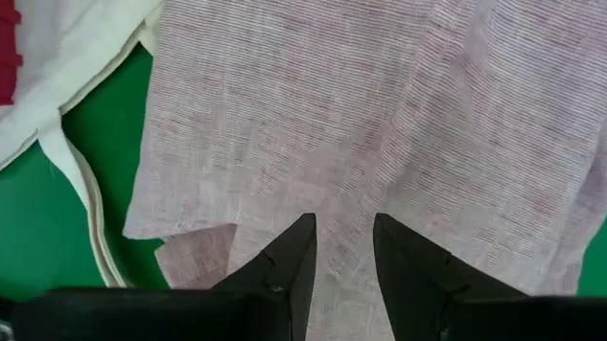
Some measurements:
Along the viewing direction, how far away is the spot at [102, 217] in inches? Number only. 8.9
The spot at [95, 38] further away than the spot at [510, 110]? yes
Compute the depth of the spot at [197, 123] in camera coordinates. Answer in inches. Number only. 6.3
Can you tell me whether the spot at [474, 328] or the spot at [587, 199] is closer to the camera? spot at [474, 328]
How far does the camera sit from the spot at [423, 265] in inches? Number only. 2.6
How far is the spot at [587, 199] away from the spot at [102, 217] in inches? Number only. 12.0
What is the distance between the spot at [510, 110] and the spot at [474, 328], measured point to point in inches? Number only. 5.5
